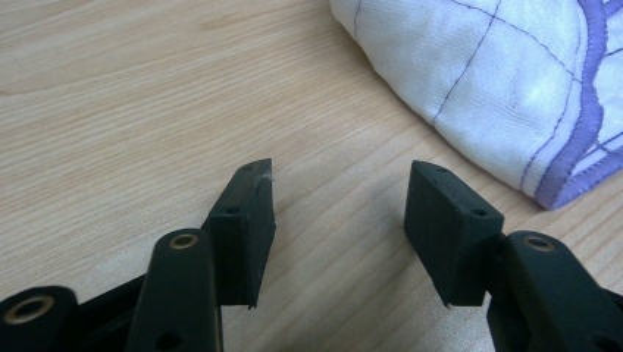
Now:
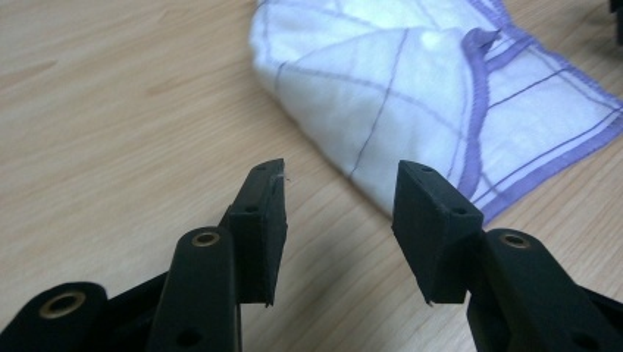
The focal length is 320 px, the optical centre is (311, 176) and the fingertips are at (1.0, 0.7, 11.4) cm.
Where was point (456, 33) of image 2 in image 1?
out of view
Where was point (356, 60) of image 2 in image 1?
out of view
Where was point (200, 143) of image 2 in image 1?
[259, 79]
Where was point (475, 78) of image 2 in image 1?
[588, 15]
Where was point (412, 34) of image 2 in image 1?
out of view
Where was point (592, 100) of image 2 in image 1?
out of view
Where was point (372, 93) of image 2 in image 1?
[475, 17]
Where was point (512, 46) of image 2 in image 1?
out of view
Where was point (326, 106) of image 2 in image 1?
[417, 33]
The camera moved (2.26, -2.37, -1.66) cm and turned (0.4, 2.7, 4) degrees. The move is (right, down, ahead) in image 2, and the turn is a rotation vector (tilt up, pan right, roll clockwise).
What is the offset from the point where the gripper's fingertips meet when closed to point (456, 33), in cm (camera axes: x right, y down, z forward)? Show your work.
Match in image 1: out of view, so can't triangulate
Depth by eye ~ 15.4 cm
Right of the camera = (x - centre x) * depth / focal length = (456 - 311) * 15.4 / 320 = 7.0 cm
Down from the camera = (y - centre y) * depth / focal length = (33 - 176) * 15.4 / 320 = -6.9 cm
Offset = (right, down, depth) - fingertips = (7.0, -6.9, 15.4) - (1.0, 0.7, 11.4) = (6.0, -7.6, 4.0) cm
Between the fingers? no
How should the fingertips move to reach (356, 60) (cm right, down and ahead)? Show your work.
Match in image 1: out of view, so can't triangulate
Depth by eye ~ 13.3 cm
Right of the camera = (x - centre x) * depth / focal length = (356 - 311) * 13.3 / 320 = 1.9 cm
Down from the camera = (y - centre y) * depth / focal length = (60 - 176) * 13.3 / 320 = -4.8 cm
Offset = (right, down, depth) - fingertips = (1.9, -4.8, 13.3) - (1.0, 0.7, 11.4) = (0.9, -5.5, 1.9) cm
Between the fingers? no
